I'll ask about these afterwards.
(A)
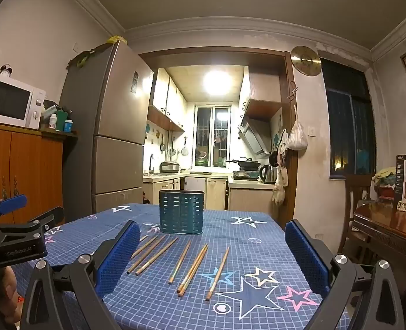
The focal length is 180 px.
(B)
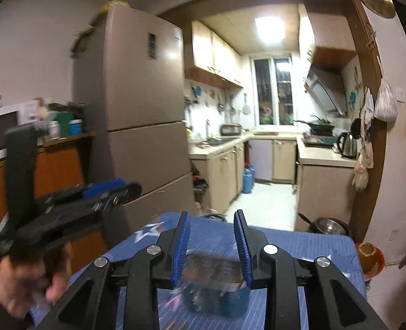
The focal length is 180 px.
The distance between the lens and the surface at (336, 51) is 0.9 metres.
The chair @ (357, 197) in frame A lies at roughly 1.3 metres from the camera.
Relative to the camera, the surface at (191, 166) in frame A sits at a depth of 3.8 metres.
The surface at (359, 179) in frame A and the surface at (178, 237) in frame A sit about 1.8 metres from each other.
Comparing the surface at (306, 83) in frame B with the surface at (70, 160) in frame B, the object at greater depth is the surface at (306, 83) in frame B.
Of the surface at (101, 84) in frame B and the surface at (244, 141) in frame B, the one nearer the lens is the surface at (101, 84) in frame B.
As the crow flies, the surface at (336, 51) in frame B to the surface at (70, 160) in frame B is 1.9 metres.
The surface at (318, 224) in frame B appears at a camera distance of 1.1 metres.
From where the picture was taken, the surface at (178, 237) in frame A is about 0.5 metres away.
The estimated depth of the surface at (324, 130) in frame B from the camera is 1.6 metres.
